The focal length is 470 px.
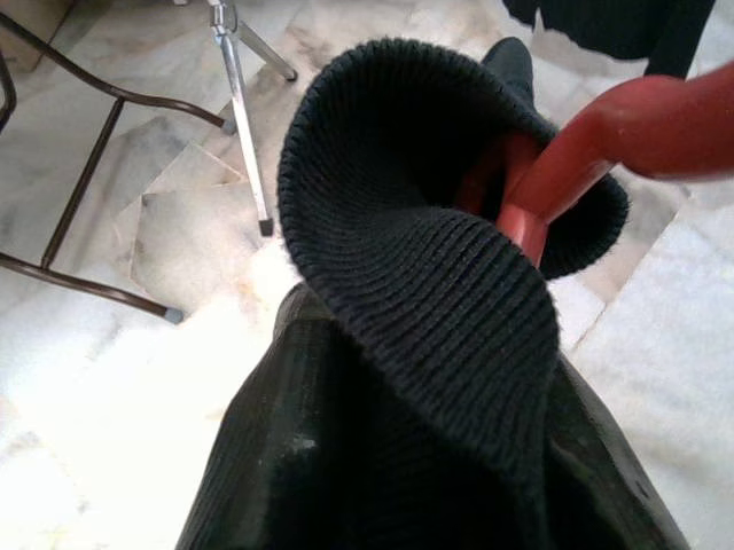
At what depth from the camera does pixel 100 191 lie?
3.316ft

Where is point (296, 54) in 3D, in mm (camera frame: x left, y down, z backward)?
(192, -557, -1168)

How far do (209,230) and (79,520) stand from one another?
0.53m

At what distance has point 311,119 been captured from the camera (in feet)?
0.20

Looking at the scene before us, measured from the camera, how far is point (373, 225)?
0.07 m

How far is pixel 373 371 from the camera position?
0.06 metres

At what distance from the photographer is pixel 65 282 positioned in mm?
759

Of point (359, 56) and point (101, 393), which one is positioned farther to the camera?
point (101, 393)

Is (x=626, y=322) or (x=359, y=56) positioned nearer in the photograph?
(x=359, y=56)

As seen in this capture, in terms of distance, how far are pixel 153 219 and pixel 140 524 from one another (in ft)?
1.86

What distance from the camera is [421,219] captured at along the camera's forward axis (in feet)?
0.21

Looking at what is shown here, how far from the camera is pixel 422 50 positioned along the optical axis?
63 mm

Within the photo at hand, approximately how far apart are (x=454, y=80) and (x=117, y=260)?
1.00 meters

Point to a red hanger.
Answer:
(602,143)

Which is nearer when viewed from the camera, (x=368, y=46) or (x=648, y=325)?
(x=368, y=46)

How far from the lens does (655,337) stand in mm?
747

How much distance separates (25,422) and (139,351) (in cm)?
21.6

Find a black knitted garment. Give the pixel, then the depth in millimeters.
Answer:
(423, 309), 57 millimeters

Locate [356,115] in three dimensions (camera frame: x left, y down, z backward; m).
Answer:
(0.002, -0.023, -0.067)
